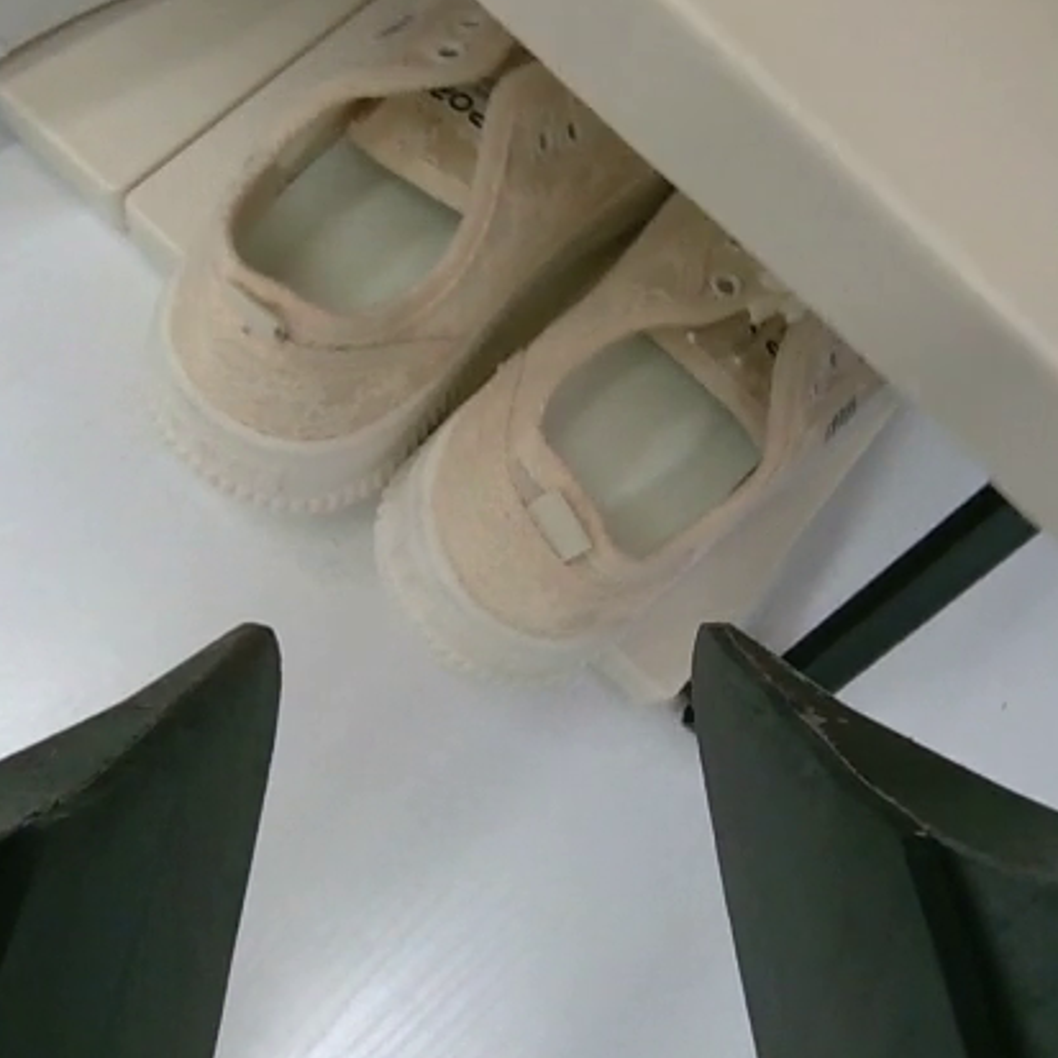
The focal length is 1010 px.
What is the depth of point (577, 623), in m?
0.23
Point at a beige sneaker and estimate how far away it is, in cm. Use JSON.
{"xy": [421, 219], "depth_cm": 27.9}
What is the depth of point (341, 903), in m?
0.30
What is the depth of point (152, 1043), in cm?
9.5
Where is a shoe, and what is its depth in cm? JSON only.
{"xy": [672, 411], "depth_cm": 27.6}
